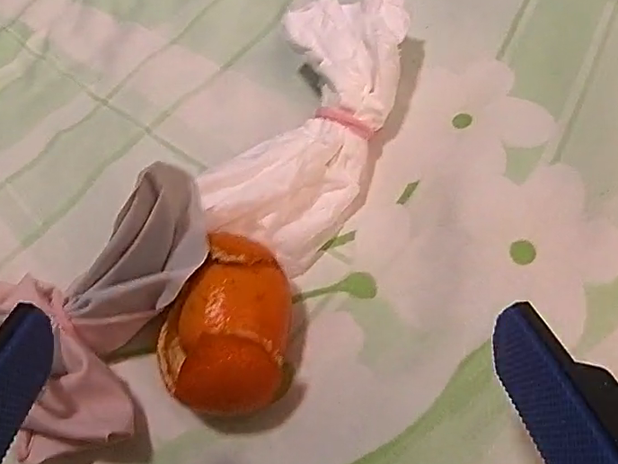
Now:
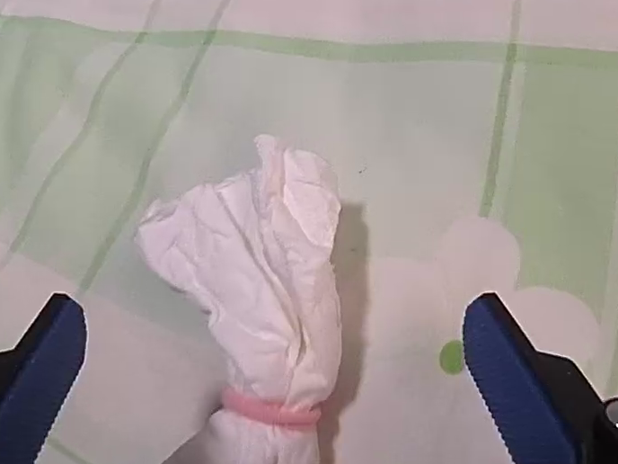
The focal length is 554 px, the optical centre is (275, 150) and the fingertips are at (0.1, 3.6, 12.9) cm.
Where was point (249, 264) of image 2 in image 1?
[351, 39]
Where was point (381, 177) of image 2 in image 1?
[438, 31]
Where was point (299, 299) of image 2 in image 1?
[378, 58]
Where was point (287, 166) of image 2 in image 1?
out of view
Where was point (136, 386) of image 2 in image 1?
[250, 121]
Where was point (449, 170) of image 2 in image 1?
[481, 34]
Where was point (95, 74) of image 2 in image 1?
out of view
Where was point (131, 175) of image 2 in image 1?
[273, 11]
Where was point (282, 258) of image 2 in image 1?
[373, 34]
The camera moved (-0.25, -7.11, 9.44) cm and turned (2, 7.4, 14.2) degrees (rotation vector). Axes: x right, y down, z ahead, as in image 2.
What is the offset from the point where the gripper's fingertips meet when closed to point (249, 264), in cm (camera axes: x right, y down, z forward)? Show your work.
Match in image 1: (351, 39)
Lens distortion: small
With the camera's turn undone = (351, 39) rotated by (-2, -7.4, -14.2) degrees = (253, 53)
Disparity in y = 53 - 264 = -211 px
Pixels from centre = 53 - 150 = -97 px
Depth = (focal length * move down - pixels from centre * move ahead) / disparity = (554 * (-7.11) - (-97) * 9.44) / (-211) = (-3938.94 - (-915.68)) / (-211) = -3023.26 / (-211) = 14.3 cm
Right of the camera = (x - centre x) * depth / focal length = (249 - 275) * 14.3 / 554 = -0.7 cm
Down from the camera = (y - centre y) * depth / focal length = (264 - 150) * 14.3 / 554 = 2.9 cm
From the fingertips = (right, down, depth) - fingertips = (-0.7, 2.9, 14.3) - (0.1, 3.6, 12.9) = (-0.8, -0.7, 1.4) cm
If I closed now, would that point be between the fingertips? no
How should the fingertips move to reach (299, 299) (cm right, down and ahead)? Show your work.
Match in image 1: (378, 58)
Lens distortion: small
With the camera's turn undone = (378, 58) rotated by (-2, -7.4, -14.2) degrees = (283, 65)
Disparity in y = 65 - 299 = -234 px
Pixels from centre = 65 - 150 = -85 px
Depth = (focal length * move down - pixels from centre * move ahead) / disparity = (554 * (-7.11) - (-85) * 9.44) / (-234) = (-3938.94 - (-802.4)) / (-234) = -3136.54 / (-234) = 13.4 cm
Right of the camera = (x - centre x) * depth / focal length = (299 - 275) * 13.4 / 554 = 0.6 cm
Down from the camera = (y - centre y) * depth / focal length = (299 - 150) * 13.4 / 554 = 3.6 cm
From the fingertips = (right, down, depth) - fingertips = (0.6, 3.6, 13.4) - (0.1, 3.6, 12.9) = (0.5, 0.0, 0.5) cm
If I closed now, would that point be between the fingertips? yes
